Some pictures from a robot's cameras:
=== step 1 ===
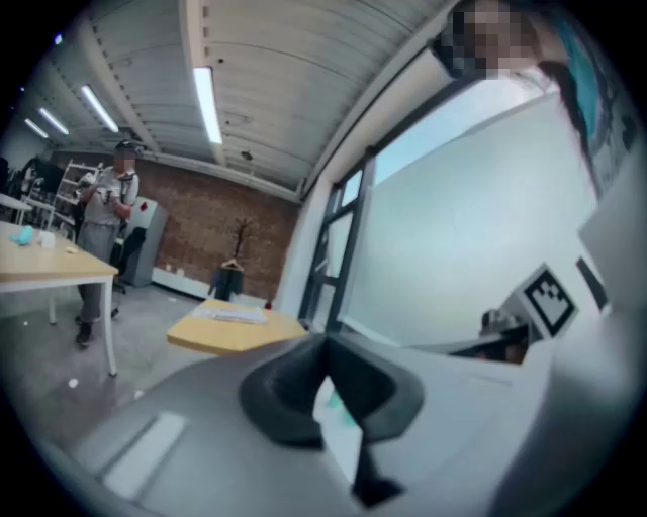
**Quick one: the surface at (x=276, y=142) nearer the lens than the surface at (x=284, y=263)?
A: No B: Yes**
B

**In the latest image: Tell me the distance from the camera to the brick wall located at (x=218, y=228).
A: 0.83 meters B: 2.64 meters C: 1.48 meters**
B

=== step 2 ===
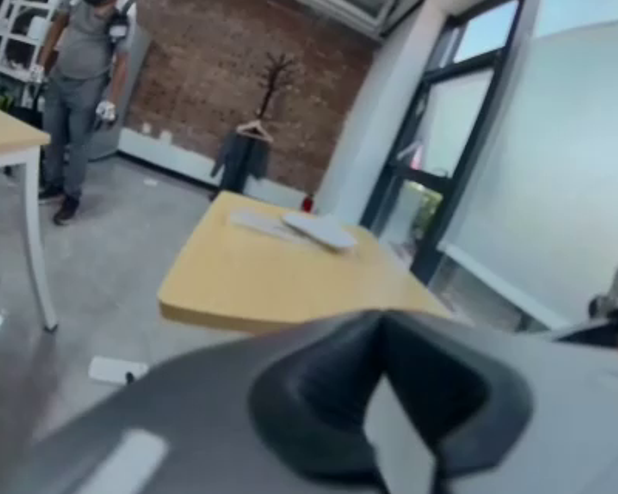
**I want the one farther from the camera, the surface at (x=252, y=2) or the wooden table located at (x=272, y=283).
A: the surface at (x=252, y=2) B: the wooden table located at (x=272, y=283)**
A

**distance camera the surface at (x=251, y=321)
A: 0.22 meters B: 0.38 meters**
B

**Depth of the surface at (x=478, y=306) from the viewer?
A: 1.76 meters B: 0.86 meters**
B

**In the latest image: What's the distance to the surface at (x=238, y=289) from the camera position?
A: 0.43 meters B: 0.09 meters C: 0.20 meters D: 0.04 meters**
A

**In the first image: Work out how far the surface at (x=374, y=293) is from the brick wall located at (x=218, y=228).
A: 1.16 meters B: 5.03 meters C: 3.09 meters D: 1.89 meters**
C

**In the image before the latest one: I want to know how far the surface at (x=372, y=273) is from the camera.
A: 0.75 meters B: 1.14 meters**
B

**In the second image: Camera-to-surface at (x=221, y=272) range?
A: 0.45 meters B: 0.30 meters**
A

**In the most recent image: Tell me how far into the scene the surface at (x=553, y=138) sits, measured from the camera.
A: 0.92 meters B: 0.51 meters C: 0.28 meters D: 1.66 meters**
B

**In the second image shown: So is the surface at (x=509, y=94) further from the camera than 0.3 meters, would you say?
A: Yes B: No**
A

